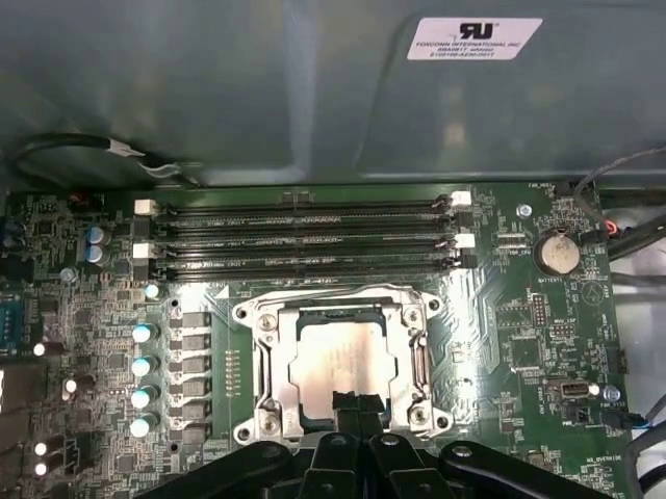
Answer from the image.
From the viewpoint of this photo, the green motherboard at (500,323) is 209 millimeters away.
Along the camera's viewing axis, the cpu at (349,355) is 194 millimeters out.
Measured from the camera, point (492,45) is 108 millimeters away.
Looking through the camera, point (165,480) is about 188 millimeters away.
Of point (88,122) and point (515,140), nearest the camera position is point (88,122).
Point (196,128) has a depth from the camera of 154 millimeters.
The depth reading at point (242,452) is 104 millimeters.
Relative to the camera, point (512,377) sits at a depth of 205 millimeters.
